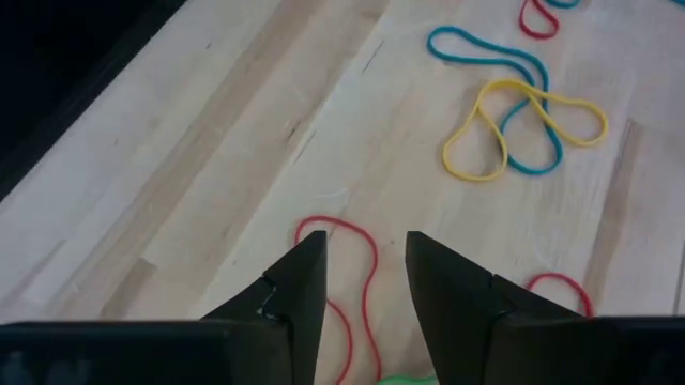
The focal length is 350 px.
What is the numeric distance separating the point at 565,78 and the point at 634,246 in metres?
0.115

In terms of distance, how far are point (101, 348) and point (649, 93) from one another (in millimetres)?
308

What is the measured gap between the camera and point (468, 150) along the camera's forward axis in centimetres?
21.3

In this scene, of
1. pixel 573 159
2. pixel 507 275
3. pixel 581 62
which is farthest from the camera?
pixel 581 62

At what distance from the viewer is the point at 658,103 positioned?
22.3cm

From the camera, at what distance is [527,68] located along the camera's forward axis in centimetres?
23.5

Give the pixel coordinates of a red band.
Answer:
(349, 267)

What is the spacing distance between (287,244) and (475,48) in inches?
7.32

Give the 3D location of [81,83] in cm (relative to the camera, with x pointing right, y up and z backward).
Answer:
(-17.7, 7.4, -23.7)

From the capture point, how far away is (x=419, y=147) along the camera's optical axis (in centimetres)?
21.5

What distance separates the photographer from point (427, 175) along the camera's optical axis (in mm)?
208

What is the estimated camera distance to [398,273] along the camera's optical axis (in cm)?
18.7

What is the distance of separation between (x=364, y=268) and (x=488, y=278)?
0.118 meters

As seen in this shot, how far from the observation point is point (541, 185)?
0.669 ft

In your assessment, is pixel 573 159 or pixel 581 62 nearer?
pixel 573 159

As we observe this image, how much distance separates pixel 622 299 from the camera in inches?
7.07

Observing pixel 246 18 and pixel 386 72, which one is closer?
pixel 386 72

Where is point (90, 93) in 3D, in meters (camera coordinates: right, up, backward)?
(-0.169, 0.067, -0.234)
